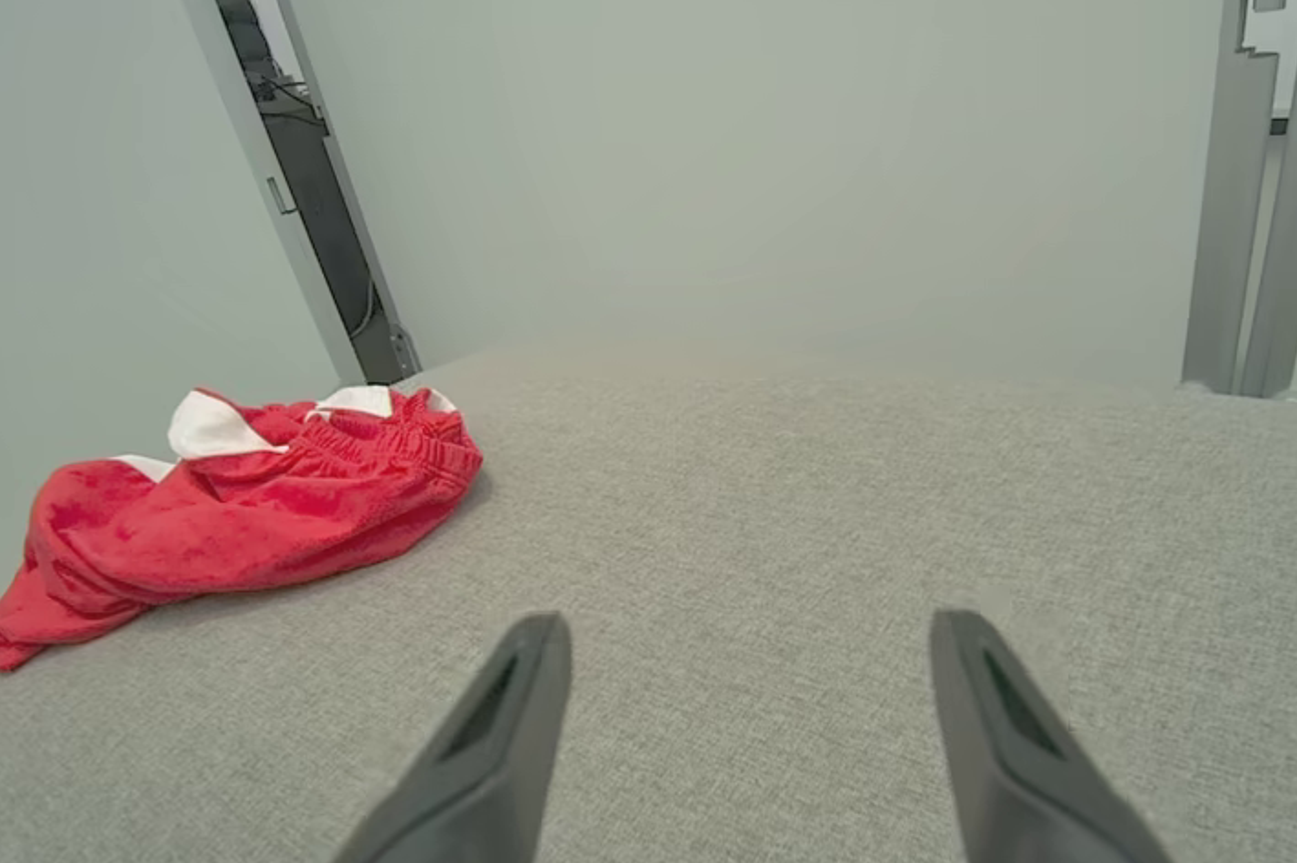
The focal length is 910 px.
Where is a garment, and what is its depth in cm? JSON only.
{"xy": [231, 518], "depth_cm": 38.4}
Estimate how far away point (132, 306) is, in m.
0.842
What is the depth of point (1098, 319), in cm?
72.3
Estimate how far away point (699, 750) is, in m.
0.264
